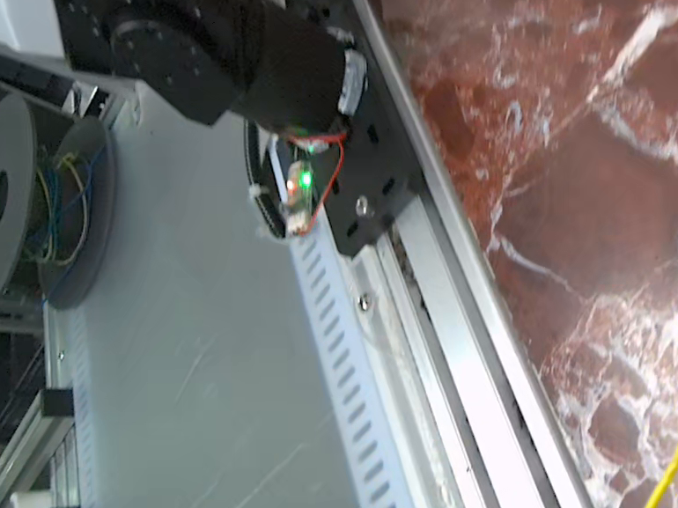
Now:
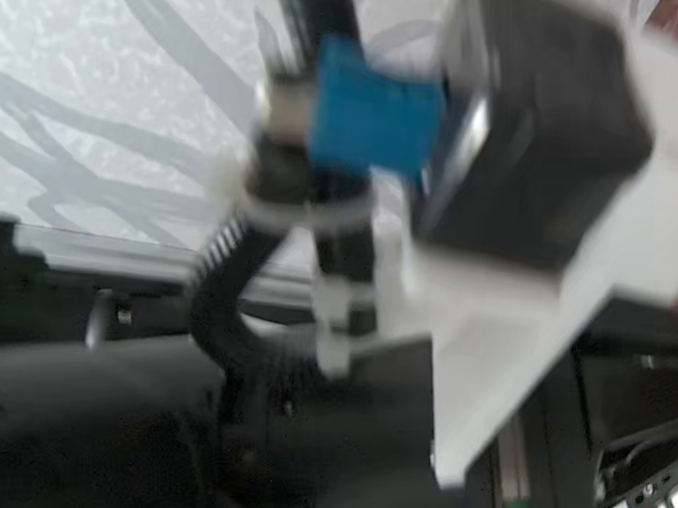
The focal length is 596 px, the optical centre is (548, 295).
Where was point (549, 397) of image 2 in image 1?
out of view
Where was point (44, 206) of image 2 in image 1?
out of view
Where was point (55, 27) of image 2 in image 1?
out of view
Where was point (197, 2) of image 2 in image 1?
out of view
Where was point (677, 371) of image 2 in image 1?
out of view
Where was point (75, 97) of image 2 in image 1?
out of view
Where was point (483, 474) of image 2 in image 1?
out of view
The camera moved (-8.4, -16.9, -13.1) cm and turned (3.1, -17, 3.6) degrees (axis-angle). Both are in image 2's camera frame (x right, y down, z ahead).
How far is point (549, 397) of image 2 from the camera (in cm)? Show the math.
Match in image 1: out of view, so can't triangulate
Estimated depth ~ 13.6 cm
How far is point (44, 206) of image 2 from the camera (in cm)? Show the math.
Match in image 1: out of view, so can't triangulate
Estimated depth ~ 59.4 cm
